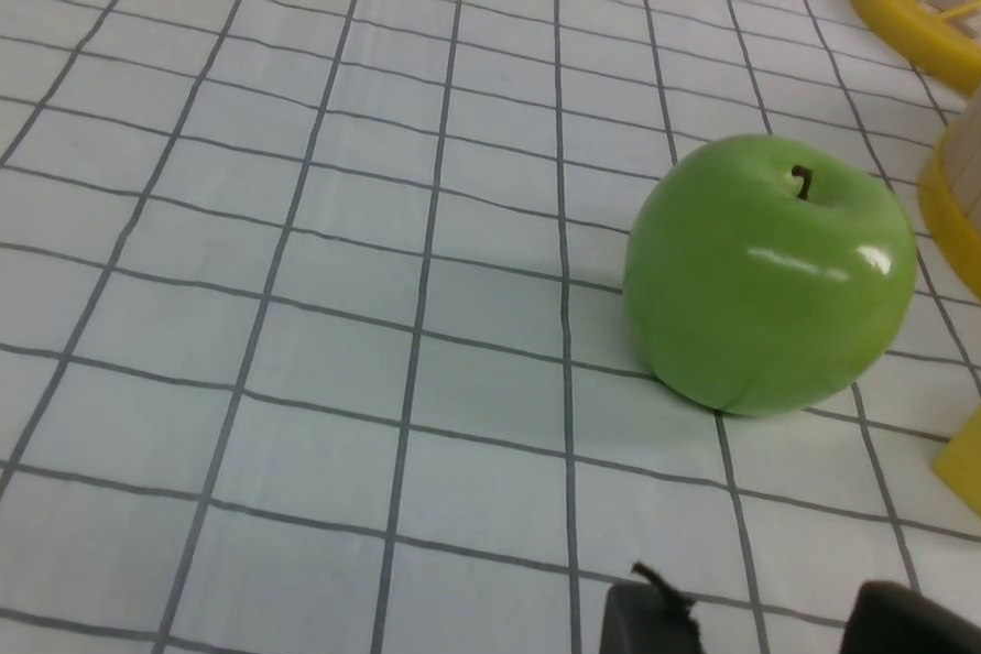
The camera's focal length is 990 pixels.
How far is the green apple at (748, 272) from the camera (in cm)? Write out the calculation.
Physical span: about 7.6 cm
Endpoints: (634, 223), (894, 334)
Span in pixels = sqrt((894 - 634)^2 + (334 - 223)^2) = 283 px
Depth = focal length * physical span / span in pixels = 990 * 7.6 / 283 = 26.6 cm
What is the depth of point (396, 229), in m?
0.34
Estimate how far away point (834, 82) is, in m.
0.48
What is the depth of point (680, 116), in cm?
42.9
